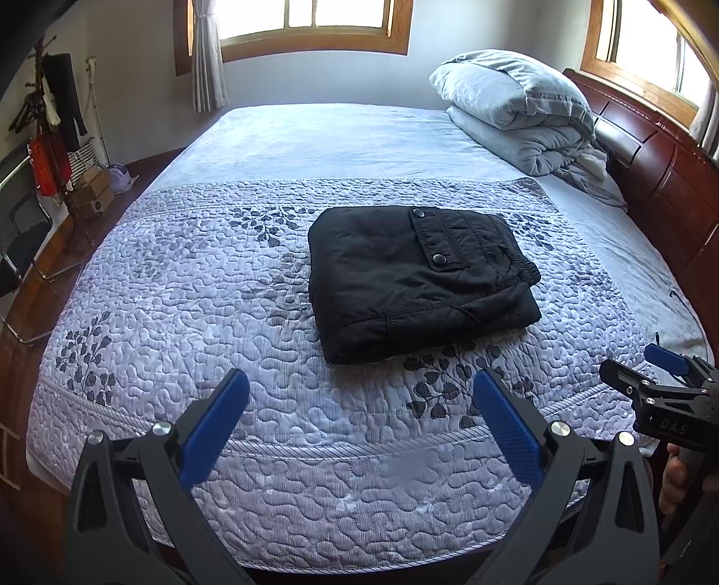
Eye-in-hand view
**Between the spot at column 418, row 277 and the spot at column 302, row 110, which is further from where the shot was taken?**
the spot at column 302, row 110

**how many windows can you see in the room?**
There are two windows in view.

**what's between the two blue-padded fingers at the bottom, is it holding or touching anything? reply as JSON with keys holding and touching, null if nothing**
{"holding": null, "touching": null}

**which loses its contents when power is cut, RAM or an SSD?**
RAM

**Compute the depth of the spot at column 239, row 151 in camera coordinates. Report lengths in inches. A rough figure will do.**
29 in

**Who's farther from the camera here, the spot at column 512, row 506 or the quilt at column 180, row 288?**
the quilt at column 180, row 288

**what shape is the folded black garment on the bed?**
It's roughly rectangular.

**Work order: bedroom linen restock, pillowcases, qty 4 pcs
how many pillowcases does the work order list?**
4 pcs

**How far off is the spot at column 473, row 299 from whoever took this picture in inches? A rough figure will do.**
12 in

